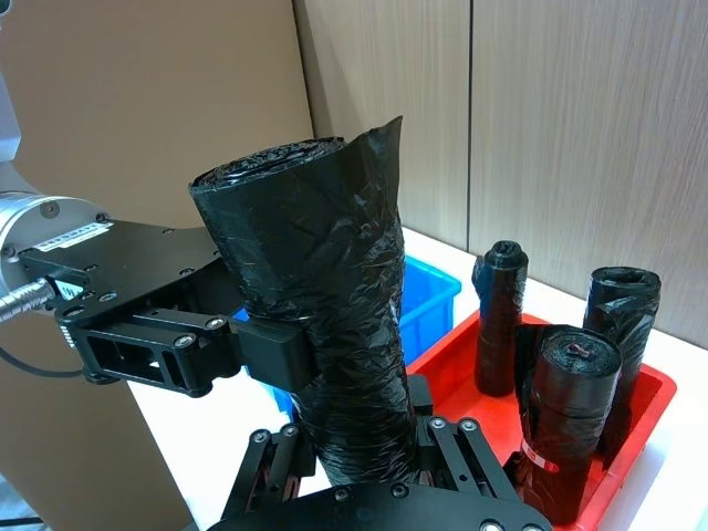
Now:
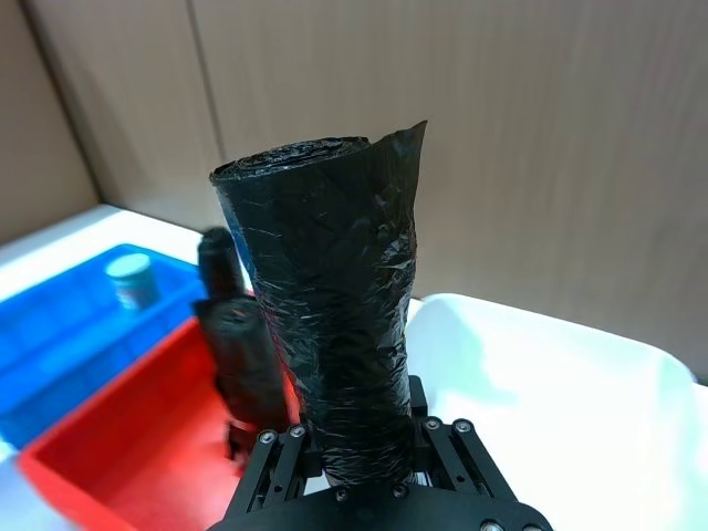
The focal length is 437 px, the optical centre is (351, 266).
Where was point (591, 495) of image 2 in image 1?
out of view
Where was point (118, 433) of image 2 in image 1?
hidden
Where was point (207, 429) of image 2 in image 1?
hidden
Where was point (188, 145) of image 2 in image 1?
[431, 148]
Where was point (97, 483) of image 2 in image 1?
hidden
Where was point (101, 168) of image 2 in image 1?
hidden
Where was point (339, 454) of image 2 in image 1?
on the gripper
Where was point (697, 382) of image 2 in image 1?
out of view
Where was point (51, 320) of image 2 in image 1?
hidden
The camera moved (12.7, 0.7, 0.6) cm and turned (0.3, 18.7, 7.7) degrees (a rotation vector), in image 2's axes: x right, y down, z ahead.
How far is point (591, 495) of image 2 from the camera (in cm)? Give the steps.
Same point in image 1: out of view, so can't triangulate
Estimated depth ≈ 32.4 cm
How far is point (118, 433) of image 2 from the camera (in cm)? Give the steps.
Same point in image 1: hidden, so can't triangulate
Estimated depth ≈ 37.1 cm
